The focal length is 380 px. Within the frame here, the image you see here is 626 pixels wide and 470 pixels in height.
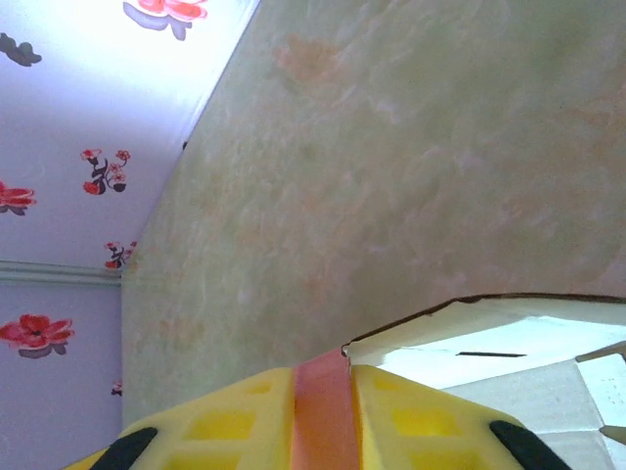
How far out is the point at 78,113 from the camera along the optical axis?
509mm

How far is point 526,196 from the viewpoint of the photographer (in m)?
0.182

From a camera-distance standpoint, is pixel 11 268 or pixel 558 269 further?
pixel 11 268

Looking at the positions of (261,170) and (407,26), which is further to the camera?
(261,170)

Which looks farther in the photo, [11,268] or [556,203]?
[11,268]

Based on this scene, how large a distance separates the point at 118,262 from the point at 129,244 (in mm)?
76

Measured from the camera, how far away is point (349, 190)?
0.929 feet

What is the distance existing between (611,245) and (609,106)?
5.9 centimetres

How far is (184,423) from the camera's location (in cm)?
6.5

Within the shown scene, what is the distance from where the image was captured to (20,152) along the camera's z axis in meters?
0.534

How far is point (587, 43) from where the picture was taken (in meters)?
0.171

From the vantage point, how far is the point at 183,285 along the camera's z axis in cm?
52.5

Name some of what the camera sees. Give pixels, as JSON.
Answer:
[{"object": "box", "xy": [321, 411]}]

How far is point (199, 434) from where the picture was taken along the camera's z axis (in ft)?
0.223

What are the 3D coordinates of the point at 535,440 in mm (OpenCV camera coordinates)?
(34, 32, 59)

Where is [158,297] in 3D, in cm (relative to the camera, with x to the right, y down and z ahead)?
(-24.9, 9.8, 60.4)

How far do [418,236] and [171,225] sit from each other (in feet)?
1.539

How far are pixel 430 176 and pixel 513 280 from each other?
77 mm
